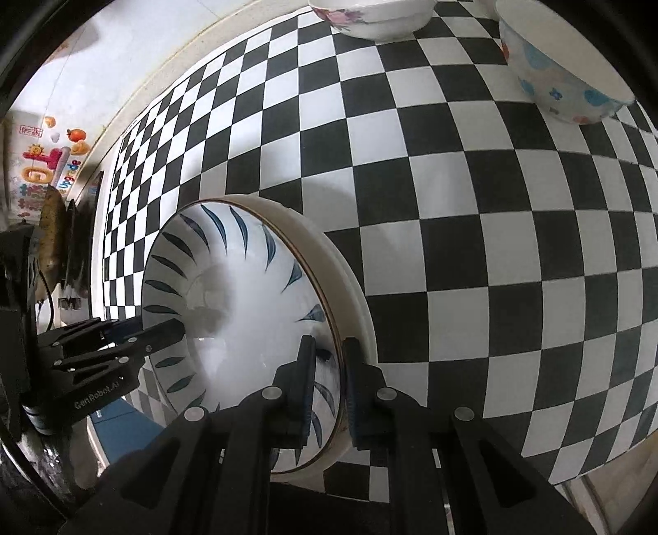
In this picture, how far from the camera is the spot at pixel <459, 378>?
0.145 meters from the camera.

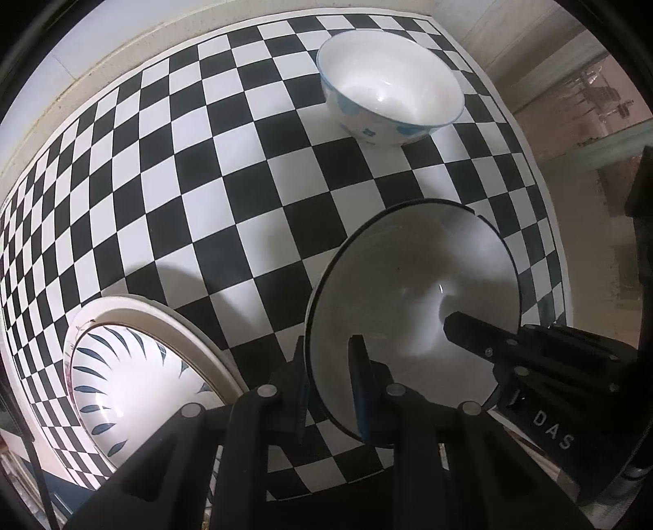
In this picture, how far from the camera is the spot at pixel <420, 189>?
0.198 meters from the camera.

